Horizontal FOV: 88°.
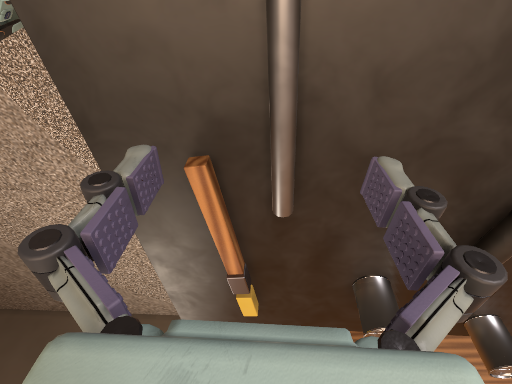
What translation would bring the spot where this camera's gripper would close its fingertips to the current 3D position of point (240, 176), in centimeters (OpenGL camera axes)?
(-2.2, 0.7, -18.3)

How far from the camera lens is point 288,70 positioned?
0.217 m

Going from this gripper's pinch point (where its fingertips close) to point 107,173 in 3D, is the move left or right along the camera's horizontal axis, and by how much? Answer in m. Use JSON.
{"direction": "left", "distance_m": 0.065}

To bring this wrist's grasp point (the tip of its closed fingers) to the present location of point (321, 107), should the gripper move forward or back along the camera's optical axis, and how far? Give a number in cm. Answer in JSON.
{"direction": "forward", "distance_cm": 12.1}

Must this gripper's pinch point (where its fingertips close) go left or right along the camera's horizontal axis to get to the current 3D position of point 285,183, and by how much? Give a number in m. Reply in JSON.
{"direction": "right", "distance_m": 0.029}

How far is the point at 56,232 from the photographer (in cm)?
8.4

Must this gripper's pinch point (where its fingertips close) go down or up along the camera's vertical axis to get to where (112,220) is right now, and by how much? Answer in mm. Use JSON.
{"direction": "down", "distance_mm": 23}

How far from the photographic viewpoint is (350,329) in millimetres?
571

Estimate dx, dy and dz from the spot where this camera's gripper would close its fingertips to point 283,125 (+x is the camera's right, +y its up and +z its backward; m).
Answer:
(0.022, 0.049, -0.108)

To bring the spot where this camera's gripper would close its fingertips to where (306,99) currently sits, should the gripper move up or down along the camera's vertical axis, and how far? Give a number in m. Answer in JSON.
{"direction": "up", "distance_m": 0.077}

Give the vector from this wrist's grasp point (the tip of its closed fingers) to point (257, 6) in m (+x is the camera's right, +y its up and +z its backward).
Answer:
(-0.002, 0.134, -0.071)

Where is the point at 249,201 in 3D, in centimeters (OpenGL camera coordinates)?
(-0.8, -1.2, -34.8)

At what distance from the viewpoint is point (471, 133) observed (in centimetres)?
26.8

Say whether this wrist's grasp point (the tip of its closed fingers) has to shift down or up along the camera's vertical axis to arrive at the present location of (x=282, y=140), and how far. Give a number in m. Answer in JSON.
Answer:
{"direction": "up", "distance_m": 0.038}

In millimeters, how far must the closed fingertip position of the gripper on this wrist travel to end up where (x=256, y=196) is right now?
203

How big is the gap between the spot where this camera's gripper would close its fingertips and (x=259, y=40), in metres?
0.145

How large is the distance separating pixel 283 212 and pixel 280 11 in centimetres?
20.2

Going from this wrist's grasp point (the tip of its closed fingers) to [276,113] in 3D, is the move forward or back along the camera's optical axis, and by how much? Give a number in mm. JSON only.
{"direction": "forward", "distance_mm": 102}
